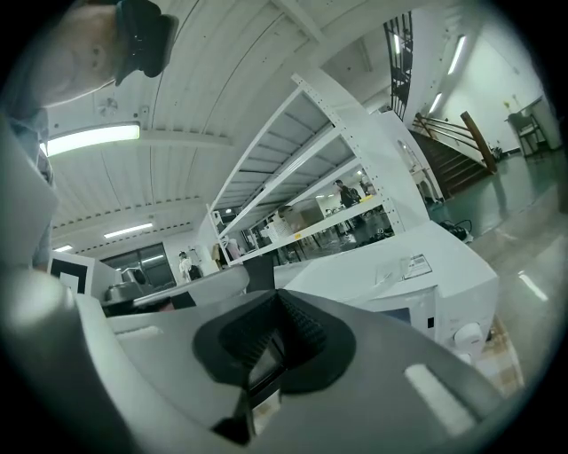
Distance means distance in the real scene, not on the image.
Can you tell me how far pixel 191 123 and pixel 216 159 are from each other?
3.029ft

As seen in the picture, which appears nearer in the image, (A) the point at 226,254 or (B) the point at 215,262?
(A) the point at 226,254

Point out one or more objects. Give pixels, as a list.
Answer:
- microwave (417, 285)

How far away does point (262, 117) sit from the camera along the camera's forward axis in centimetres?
162.0

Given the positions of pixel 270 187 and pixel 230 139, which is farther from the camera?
pixel 230 139

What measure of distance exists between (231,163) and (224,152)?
0.255m

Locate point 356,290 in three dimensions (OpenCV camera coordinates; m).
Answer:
(0.130, 0.114, 0.205)

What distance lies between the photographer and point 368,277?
22.2 cm

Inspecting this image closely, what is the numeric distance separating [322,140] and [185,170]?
2.548 meters

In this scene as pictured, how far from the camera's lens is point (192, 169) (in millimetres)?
2177

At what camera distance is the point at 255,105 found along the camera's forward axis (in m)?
1.524

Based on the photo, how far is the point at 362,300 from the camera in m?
0.174

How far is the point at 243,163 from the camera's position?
121.9cm

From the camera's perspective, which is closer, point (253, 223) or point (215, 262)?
point (253, 223)

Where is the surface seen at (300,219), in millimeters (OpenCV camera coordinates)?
(161, -53, 1177)

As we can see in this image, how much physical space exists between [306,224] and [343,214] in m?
0.471

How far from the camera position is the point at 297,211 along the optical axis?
1188mm

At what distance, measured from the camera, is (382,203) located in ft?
1.818
